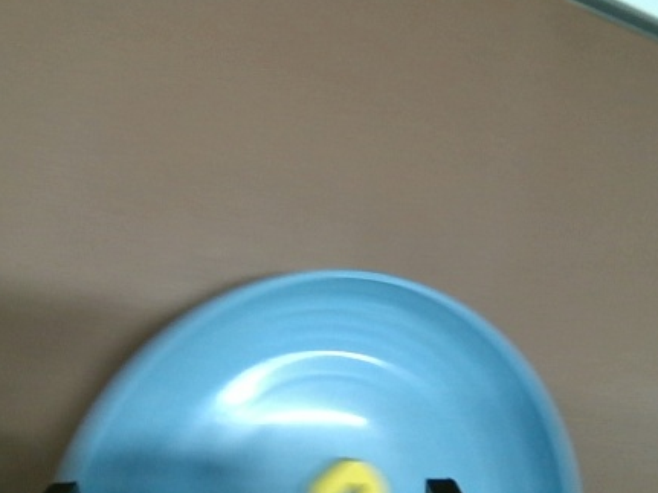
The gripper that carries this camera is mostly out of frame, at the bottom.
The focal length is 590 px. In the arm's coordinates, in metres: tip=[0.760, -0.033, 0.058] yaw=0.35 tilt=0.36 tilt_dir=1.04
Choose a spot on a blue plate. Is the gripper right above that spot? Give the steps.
Blue plate: pixel (251, 463)
Going straight down, the gripper lands at: (220, 452)
Offset right in the picture ~ 0.012 m
Offset up in the picture ~ -0.005 m
Picture right, in the arm's axes = (cos(yaw), sin(yaw)) = (cos(0.35), sin(0.35)) = (0.939, 0.343)
Picture up, in the arm's axes = (-sin(yaw), cos(yaw)) = (-0.343, 0.939)
Move = offset right * picture right + offset up * picture up = 0.012 * (0.939, 0.343) + (-0.005) * (-0.343, 0.939) = (0.013, -0.001) m
Goal = tip + move = (0.760, -0.033) + (0.013, -0.001) = (0.773, -0.034) m
Length of the move = sqrt(0.013**2 + (-0.001)**2) = 0.013 m
Lined up (within 0.02 m)? 0.013 < 0.02, so yes
